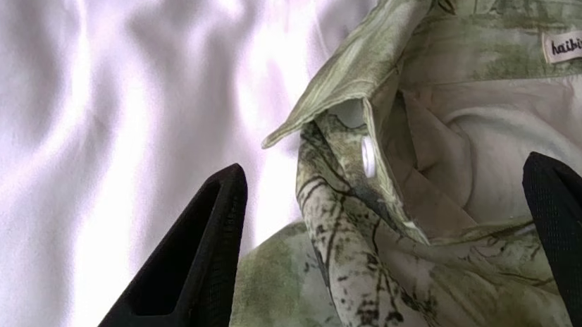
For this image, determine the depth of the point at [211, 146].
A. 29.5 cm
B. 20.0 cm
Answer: B.
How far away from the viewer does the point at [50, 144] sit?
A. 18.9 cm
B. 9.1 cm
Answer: A.
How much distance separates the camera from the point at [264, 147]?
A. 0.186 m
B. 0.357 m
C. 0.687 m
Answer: A.
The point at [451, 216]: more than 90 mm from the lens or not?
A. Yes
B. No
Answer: A.
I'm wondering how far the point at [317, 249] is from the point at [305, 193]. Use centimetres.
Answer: 2.0 cm
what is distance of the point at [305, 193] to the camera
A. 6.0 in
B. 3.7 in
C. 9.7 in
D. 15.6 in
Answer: A.
